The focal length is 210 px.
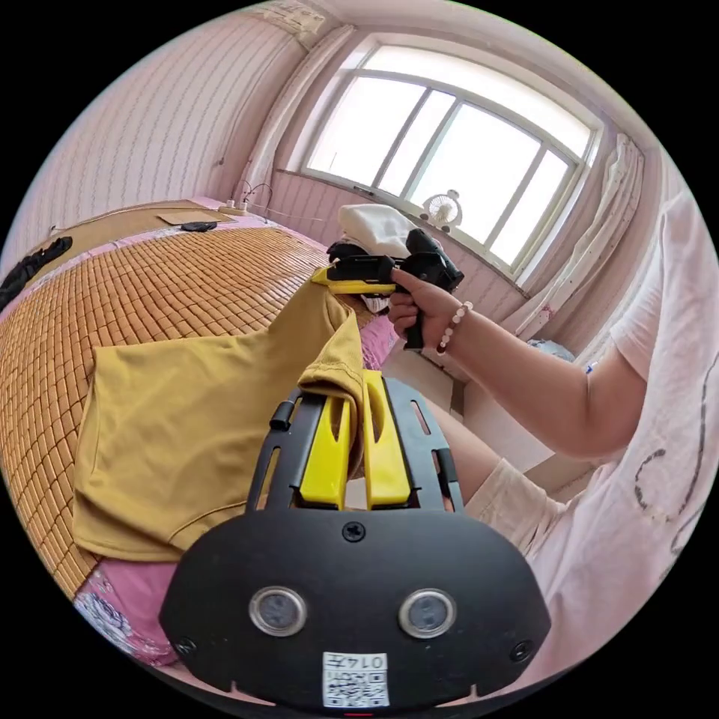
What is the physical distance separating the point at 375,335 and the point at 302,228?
1.650m

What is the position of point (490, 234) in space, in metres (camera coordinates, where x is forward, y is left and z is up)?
(1.263, -0.982, 1.017)

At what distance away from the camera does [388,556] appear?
3.9 centimetres

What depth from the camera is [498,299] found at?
4.329ft

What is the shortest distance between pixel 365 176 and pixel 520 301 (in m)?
1.612

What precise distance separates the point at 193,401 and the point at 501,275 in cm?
173.0

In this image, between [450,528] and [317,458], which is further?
[317,458]

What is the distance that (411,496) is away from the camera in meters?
0.062

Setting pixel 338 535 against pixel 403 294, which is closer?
pixel 338 535

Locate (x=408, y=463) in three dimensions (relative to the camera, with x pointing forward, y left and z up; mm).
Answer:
(70, -16, -35)

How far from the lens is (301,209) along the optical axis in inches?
59.92

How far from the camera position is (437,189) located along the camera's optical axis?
48.65 inches

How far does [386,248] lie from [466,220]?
129.8cm

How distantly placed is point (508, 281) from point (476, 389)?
2.775 feet

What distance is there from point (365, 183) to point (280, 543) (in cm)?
209.4

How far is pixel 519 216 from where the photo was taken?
109.9 cm

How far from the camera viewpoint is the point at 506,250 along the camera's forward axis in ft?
4.216

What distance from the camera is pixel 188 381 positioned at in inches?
8.44

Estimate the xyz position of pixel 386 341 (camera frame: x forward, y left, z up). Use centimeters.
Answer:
(61.8, -6.7, 7.4)

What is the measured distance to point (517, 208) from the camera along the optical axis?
1065 mm

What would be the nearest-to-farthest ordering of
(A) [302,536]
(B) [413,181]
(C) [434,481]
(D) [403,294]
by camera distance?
(A) [302,536] → (C) [434,481] → (D) [403,294] → (B) [413,181]

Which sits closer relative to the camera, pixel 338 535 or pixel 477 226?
pixel 338 535

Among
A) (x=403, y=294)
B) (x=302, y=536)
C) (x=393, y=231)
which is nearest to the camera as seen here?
(x=302, y=536)
